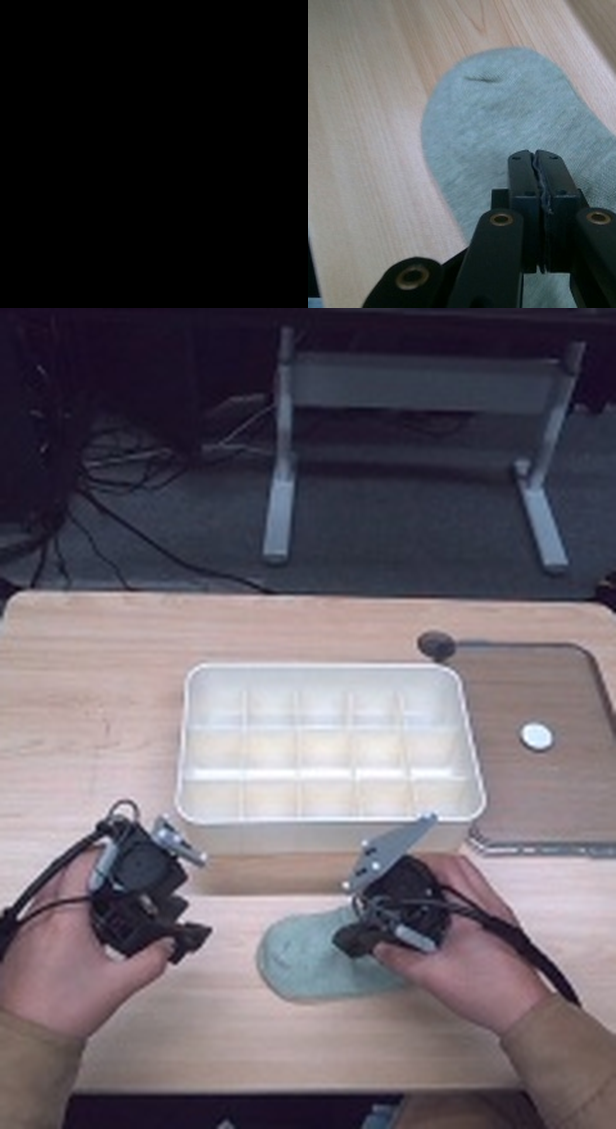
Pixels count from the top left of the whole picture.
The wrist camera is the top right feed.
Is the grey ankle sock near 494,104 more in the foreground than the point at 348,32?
yes
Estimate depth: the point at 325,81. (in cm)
18.0 cm
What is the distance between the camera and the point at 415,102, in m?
0.158 m
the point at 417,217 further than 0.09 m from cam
yes
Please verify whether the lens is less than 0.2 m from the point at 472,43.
yes
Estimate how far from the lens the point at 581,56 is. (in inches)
5.3 in
